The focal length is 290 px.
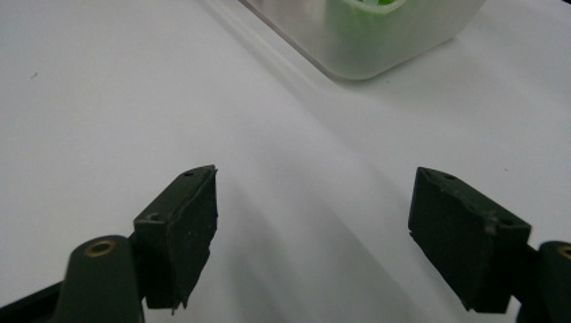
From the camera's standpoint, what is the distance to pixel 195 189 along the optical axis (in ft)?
0.254

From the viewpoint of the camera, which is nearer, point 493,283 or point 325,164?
point 493,283

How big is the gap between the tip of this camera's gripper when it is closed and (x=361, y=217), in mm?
35

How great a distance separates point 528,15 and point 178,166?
0.317 m

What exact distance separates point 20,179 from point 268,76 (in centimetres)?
13.0

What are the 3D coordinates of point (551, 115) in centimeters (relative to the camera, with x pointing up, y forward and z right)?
(2.9, 18.1, 16.6)

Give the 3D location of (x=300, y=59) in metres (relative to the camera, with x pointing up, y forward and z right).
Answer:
(0.065, 0.188, 0.010)

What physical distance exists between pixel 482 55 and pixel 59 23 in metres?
0.292

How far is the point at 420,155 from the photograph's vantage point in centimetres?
15.2

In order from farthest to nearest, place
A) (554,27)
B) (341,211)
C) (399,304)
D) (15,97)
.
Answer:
(554,27) → (15,97) → (341,211) → (399,304)

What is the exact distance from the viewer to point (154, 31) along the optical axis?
7.55 inches

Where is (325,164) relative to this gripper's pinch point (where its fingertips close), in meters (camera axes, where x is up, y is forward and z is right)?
(0.005, 0.031, 0.011)

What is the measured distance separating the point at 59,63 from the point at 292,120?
139mm

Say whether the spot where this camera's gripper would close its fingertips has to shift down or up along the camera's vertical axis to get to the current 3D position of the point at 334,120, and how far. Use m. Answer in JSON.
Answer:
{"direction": "up", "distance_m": 0.029}

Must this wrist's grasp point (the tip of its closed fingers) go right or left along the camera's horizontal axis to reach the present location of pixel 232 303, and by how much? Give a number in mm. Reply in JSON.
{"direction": "left", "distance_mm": 28}

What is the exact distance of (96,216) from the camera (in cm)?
11.9

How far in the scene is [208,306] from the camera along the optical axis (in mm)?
103

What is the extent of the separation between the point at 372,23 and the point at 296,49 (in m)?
0.065

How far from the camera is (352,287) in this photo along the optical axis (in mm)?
111

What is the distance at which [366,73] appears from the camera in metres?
0.168

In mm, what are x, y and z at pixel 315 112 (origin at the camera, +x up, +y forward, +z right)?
(27, 163, 17)

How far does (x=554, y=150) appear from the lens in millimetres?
164

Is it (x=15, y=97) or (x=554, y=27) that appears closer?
(x=15, y=97)

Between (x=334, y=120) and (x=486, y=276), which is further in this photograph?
(x=334, y=120)

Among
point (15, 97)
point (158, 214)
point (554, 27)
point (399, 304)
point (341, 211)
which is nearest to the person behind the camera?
point (158, 214)

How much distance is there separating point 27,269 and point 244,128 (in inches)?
4.04

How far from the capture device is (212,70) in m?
0.175
